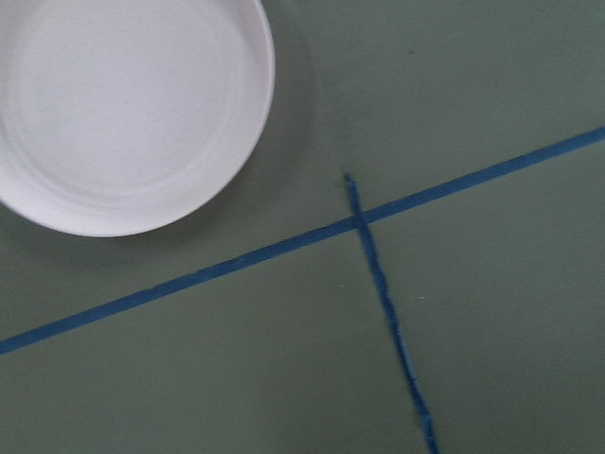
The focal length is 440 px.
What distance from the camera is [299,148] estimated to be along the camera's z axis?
1.085ft

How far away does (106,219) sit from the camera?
12.17 inches

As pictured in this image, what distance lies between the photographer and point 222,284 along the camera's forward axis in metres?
0.328

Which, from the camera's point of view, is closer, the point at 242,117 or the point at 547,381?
the point at 242,117

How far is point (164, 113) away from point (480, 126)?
0.778ft

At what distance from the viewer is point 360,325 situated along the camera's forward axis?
335 millimetres

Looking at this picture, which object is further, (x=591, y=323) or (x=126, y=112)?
(x=591, y=323)

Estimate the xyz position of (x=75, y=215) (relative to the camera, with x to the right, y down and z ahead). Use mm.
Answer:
(-159, -10, 308)

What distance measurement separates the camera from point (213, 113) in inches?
12.62

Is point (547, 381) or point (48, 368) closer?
point (48, 368)

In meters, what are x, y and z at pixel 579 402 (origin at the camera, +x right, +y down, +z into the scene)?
(0.219, 0.137, 0.347)

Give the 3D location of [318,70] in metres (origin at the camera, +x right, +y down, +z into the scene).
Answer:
(0.011, -0.120, 0.330)

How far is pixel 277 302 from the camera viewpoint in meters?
0.331

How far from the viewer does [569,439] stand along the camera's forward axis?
1.140ft

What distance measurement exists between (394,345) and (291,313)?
83 millimetres

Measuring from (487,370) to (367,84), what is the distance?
23.9cm

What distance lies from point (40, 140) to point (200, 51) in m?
0.131

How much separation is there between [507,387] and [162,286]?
277 millimetres

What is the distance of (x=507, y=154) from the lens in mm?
340

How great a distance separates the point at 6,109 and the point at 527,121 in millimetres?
384

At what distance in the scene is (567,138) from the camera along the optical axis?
342mm
